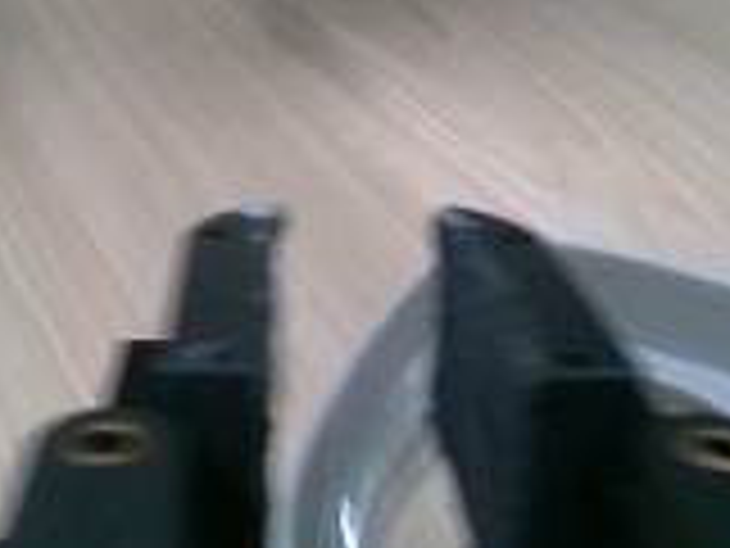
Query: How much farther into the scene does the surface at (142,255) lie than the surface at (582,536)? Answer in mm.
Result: 218 millimeters.
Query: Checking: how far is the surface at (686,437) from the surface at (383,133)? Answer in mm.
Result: 261 millimeters.
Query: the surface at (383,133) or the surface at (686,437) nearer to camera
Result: The surface at (686,437).
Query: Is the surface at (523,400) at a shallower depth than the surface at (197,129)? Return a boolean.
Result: True
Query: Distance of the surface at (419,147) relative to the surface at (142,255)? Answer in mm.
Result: 96 millimeters.
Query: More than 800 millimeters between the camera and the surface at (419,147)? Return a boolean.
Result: False
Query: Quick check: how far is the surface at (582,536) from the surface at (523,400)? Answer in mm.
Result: 12 millimeters.
